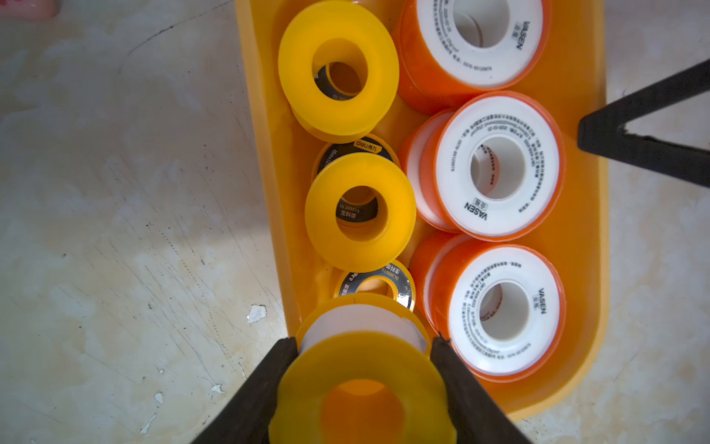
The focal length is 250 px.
In camera coordinates, the spot at pixel (x=178, y=24) has a depth of 5.6 in.
The estimated depth of the storage box located at (x=577, y=269) from the camera is 5.4 in.
As the crow flies, the storage box located at (x=577, y=269) to the spot at pixel (x=183, y=409) is 10.0 in.
The 3D distance between the spot at pixel (x=103, y=42) and the spot at pixel (x=218, y=20) comes to 2.5 in.
From the camera's viewpoint, the farther of the spot at pixel (x=597, y=313) and the spot at pixel (x=183, y=409) is the spot at pixel (x=183, y=409).
